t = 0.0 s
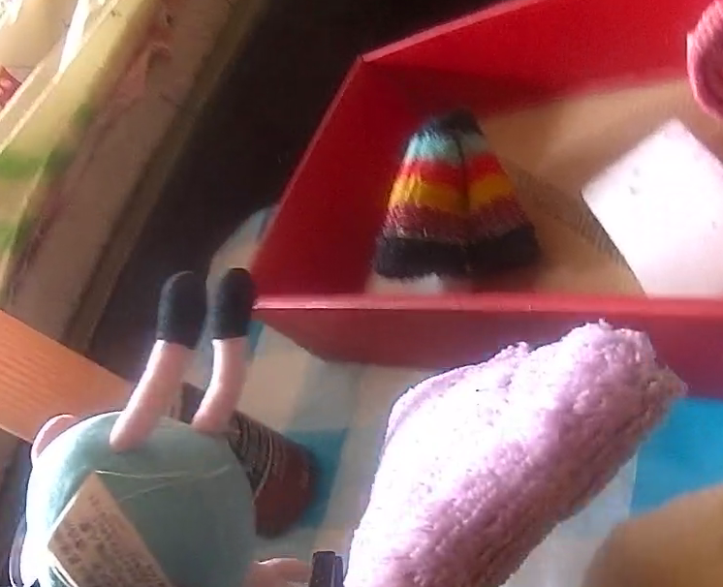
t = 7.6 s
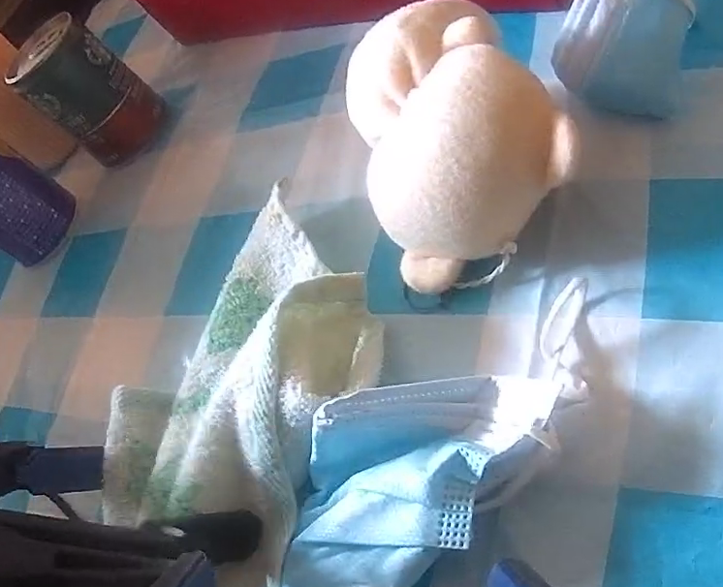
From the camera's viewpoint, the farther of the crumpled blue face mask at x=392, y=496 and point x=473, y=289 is point x=473, y=289.
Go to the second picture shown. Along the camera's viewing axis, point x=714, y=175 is twenty-four centimetres out.
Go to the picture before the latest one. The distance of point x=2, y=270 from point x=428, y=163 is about thirty-five centimetres.
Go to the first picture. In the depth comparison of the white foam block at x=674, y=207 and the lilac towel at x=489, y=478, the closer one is the lilac towel.
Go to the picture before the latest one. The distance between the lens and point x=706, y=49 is twenty-seven centimetres.
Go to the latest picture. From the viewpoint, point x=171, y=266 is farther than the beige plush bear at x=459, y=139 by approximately thirteen centimetres.
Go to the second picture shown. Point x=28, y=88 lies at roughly thirty-seven centimetres from the camera.
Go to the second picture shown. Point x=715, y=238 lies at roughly twenty-three centimetres from the camera.
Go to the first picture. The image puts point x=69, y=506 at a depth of nineteen centimetres.
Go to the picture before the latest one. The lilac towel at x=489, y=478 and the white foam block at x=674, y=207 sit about twenty-two centimetres from each other.
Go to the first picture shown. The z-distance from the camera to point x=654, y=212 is twenty-eight centimetres.
